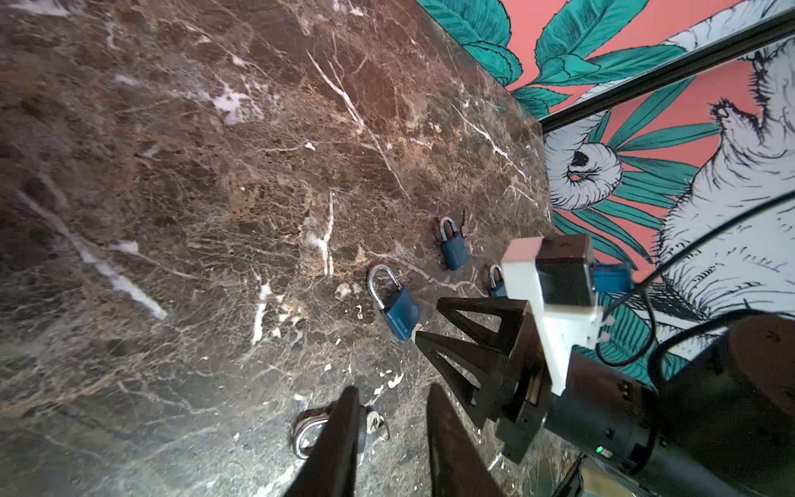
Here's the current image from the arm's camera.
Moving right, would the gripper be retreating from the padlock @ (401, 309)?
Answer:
no
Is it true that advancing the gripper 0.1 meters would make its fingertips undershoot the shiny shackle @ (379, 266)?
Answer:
yes
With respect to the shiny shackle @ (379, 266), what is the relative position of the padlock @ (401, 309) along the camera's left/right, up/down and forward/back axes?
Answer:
0.022 meters to the right, 0.039 meters down, 0.001 meters back
